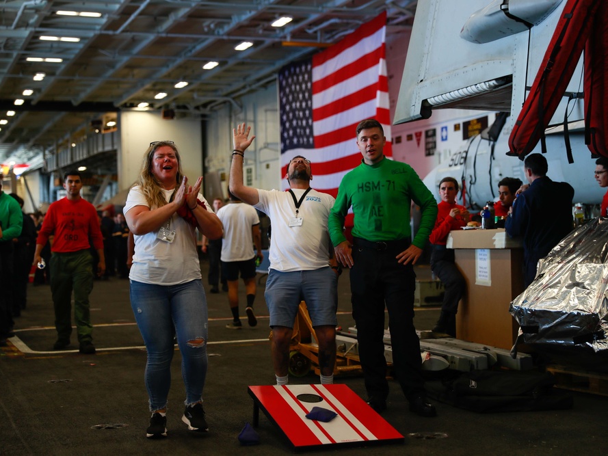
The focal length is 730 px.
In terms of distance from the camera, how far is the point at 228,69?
2611 centimetres

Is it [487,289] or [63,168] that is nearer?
[487,289]

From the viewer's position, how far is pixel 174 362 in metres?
7.22

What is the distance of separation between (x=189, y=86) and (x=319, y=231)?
23.6 m

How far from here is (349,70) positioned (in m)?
19.1

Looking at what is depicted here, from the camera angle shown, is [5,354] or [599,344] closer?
[599,344]

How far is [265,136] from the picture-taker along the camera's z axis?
28.5m

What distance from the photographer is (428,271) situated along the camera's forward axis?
20.0 meters

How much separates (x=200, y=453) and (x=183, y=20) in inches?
657

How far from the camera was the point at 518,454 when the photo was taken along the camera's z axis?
4.12 meters

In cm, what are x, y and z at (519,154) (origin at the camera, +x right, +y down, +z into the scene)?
(169, -58, 573)

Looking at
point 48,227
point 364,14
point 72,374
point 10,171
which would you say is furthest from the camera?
point 10,171

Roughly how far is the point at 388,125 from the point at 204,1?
530 cm

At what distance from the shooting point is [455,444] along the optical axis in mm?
4326

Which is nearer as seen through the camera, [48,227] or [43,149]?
[48,227]

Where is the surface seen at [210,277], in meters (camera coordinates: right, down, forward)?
(-1.93, 1.03, 15.08)

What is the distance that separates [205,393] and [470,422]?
210 centimetres

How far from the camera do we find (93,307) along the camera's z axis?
12847 millimetres

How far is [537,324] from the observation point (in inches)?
215

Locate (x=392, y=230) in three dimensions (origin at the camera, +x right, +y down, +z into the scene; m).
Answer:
(0.61, 0.02, 5.05)

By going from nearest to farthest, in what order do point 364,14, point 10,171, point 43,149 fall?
point 364,14
point 10,171
point 43,149

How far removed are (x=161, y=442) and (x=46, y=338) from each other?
200 inches

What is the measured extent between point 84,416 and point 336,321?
1868mm
